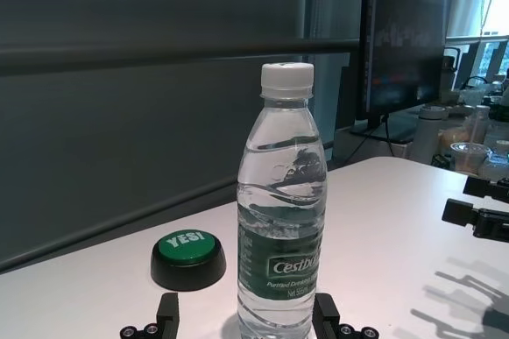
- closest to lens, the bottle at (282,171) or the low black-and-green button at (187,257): bottle
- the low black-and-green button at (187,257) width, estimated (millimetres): 78
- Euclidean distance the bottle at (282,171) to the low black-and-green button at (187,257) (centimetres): 18
